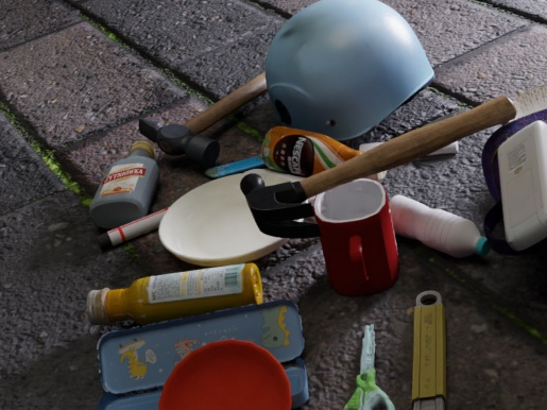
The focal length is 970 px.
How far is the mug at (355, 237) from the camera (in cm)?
104.2
